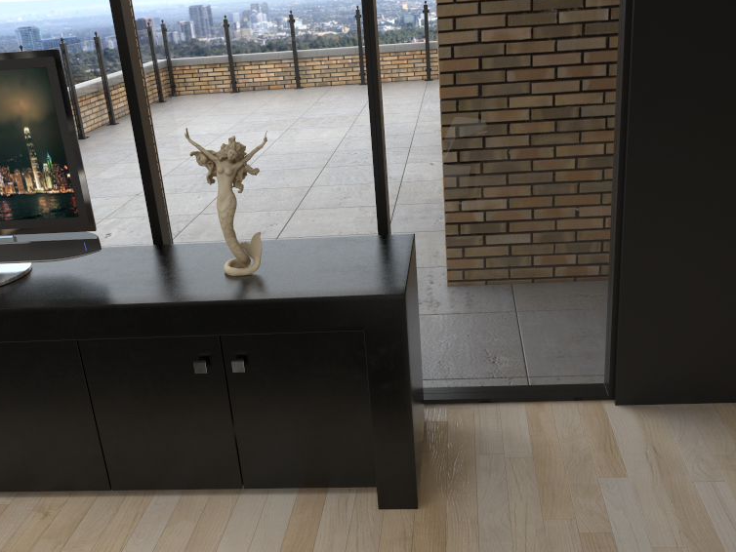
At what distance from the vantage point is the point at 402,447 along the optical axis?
2650mm

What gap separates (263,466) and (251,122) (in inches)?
48.6

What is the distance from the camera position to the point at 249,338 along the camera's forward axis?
2.67m

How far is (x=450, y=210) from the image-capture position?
320 cm

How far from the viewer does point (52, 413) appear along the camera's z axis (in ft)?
9.29

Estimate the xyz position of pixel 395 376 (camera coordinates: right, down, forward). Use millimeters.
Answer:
(84, 304, 2573)

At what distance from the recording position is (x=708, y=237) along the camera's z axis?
3.04 meters

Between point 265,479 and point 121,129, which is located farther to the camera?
point 121,129

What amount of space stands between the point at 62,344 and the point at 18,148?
63cm

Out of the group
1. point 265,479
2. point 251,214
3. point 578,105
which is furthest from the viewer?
point 251,214

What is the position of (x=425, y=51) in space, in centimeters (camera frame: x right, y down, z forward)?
(20, -77, 303)

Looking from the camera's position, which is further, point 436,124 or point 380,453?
point 436,124

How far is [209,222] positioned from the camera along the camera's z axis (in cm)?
331

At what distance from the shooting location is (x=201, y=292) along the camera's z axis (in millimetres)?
2631

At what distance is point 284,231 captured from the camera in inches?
130

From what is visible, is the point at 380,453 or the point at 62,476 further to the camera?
the point at 62,476

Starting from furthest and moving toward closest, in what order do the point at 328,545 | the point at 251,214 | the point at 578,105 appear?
the point at 251,214 > the point at 578,105 > the point at 328,545

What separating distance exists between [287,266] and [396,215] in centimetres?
59

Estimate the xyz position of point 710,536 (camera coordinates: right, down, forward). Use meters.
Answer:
(1.01, 0.77, 2.47)

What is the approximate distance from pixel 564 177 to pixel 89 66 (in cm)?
174

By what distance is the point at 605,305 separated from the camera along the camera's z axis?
129 inches

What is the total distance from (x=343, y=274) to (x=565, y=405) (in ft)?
3.83

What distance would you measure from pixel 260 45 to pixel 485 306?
1.25 meters
